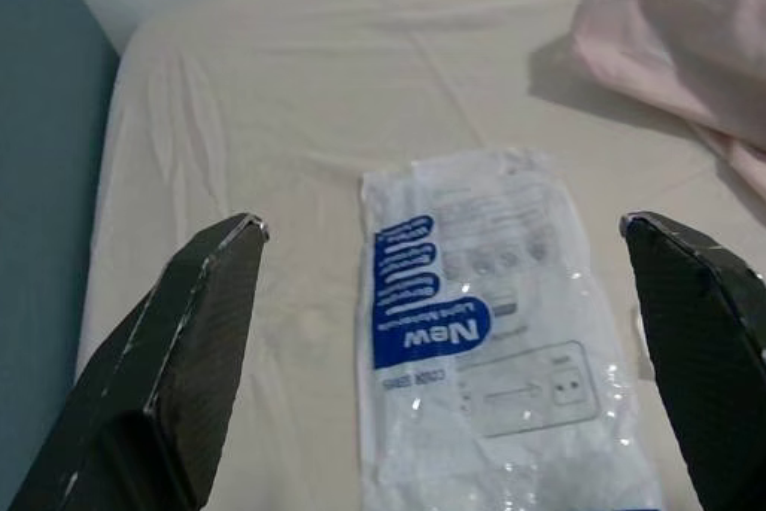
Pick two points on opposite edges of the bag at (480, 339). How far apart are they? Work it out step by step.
True size: about 18.4 cm
Edge pixels: (358, 339), (620, 339)
Size in the image = 620 - 358 = 262 px
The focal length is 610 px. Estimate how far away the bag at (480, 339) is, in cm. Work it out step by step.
Depth = focal length * true size / size in the image = 610 * 18.4 / 262 = 42.8 cm
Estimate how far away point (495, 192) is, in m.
0.50
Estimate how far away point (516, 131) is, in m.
0.55
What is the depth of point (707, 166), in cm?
47.1
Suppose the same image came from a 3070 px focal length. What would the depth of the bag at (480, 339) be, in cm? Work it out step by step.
Depth = focal length * true size / size in the image = 3070 * 18.4 / 262 = 215.6 cm
